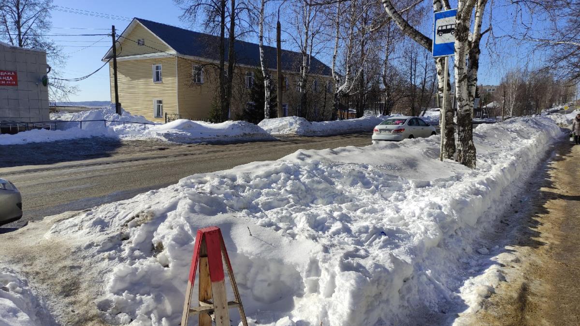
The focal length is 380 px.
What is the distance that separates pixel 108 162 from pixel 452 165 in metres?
10.1

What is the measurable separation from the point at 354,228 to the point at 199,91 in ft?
98.4

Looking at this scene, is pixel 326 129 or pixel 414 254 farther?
pixel 326 129

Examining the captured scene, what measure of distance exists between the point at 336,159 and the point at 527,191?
4.92 metres

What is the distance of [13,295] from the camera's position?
2.88 m

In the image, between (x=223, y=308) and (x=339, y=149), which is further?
(x=339, y=149)

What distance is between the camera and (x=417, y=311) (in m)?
3.52

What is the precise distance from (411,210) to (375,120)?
30.7 metres

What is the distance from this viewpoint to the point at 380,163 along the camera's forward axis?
7.77 metres

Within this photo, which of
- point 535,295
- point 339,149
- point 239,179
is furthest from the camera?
point 339,149

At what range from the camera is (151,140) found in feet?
59.1

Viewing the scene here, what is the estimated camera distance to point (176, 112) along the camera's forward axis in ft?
102

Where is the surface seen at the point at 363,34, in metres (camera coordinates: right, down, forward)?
(2.09, -3.69, 10.89)

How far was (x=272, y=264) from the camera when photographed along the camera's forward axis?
3.63 metres

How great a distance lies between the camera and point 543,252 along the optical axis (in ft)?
16.5

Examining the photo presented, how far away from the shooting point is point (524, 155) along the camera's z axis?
12734 mm

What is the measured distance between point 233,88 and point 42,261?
29.3 meters

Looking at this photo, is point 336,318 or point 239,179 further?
point 239,179

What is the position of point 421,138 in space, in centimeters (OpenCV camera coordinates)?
(422, -78, 1227)

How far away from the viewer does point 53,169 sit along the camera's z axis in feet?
35.6

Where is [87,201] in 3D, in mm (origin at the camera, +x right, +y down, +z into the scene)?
(-3750, 706, 7051)

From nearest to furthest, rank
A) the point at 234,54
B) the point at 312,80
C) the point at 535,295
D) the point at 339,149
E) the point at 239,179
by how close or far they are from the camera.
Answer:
the point at 535,295, the point at 239,179, the point at 339,149, the point at 234,54, the point at 312,80

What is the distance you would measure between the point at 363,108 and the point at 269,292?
39.9 metres
